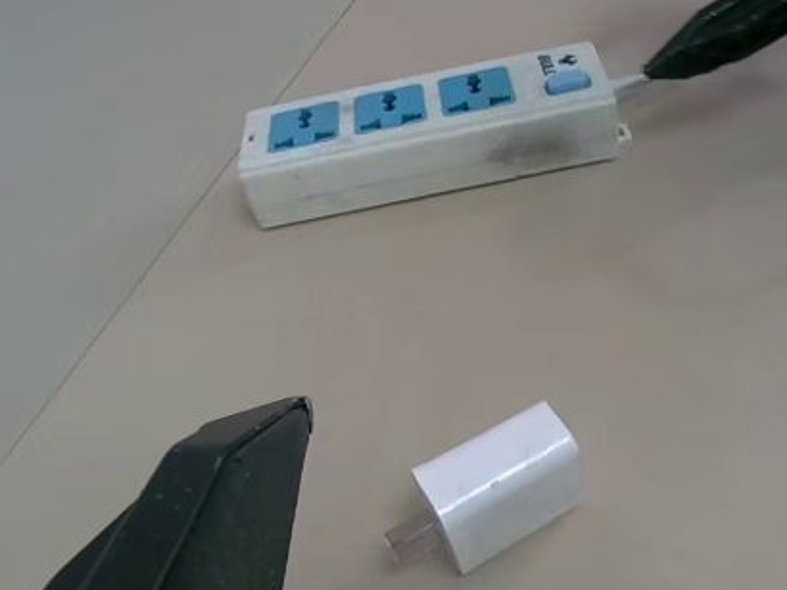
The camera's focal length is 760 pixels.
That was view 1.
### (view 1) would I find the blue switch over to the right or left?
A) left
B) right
B) right

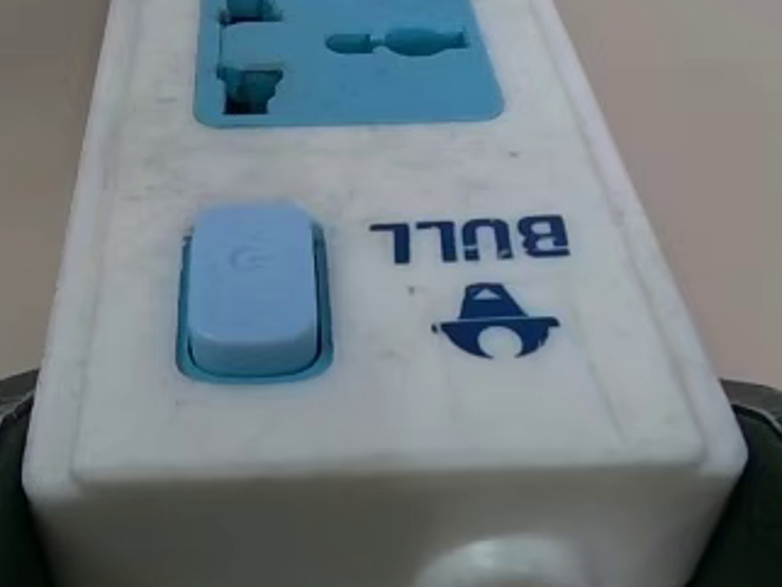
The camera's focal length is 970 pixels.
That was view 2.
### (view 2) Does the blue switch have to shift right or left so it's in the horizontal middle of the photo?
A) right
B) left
A) right

